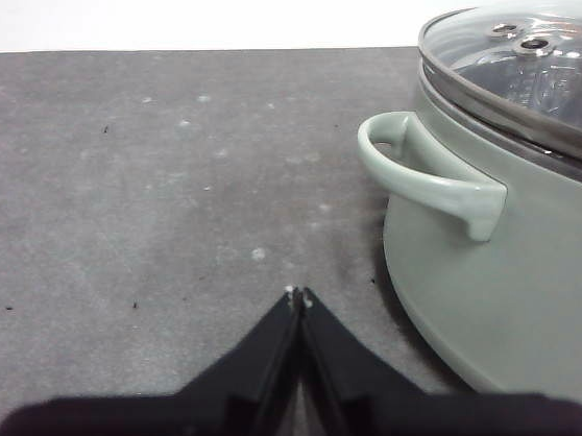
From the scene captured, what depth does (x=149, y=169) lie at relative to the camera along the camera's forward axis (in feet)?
1.386

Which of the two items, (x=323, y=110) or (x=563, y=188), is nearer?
(x=563, y=188)

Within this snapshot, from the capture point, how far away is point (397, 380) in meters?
0.083

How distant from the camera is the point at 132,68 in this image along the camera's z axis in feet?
2.111

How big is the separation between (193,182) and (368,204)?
0.150 m

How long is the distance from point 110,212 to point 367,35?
20.89 inches

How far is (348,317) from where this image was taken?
0.282 meters

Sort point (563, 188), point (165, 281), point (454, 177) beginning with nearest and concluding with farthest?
1. point (563, 188)
2. point (454, 177)
3. point (165, 281)

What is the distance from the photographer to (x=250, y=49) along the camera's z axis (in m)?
0.720

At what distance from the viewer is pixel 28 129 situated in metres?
0.488

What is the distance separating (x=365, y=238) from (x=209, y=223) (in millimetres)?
117

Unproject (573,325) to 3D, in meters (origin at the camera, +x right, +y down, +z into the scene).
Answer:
(0.099, 0.038, 0.167)

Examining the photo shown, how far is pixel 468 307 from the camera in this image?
20.3cm

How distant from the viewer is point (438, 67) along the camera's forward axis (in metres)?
0.193

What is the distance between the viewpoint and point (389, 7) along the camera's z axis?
2.347 feet

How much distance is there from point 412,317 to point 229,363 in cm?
17.7

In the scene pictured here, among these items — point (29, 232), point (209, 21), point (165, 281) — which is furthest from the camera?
point (209, 21)

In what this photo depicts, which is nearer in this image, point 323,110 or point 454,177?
point 454,177

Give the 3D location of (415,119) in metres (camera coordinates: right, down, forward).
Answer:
(0.058, -0.046, 0.219)

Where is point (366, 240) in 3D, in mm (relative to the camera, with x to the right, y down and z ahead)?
(55, 16, 342)

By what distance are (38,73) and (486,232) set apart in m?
0.635

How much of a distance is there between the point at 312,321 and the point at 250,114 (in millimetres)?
441

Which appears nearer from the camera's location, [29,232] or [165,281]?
[165,281]
